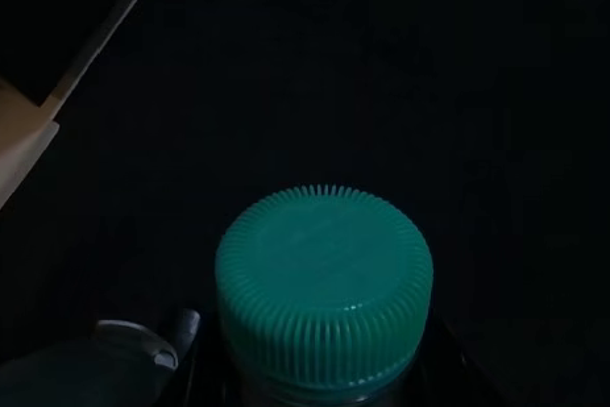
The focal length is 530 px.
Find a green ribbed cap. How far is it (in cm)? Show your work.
Location: (324, 266)
Opposite edges: (219, 296), (430, 296)
Span in pixels = 430 - 219 = 211 px
Physical span ≈ 2.9 cm
Depth = focal length · physical span / span in pixels = 530 · 2.9 / 211 = 7.3 cm
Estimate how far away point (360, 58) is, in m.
0.619
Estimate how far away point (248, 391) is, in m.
0.074
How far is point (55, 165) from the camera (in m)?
0.605
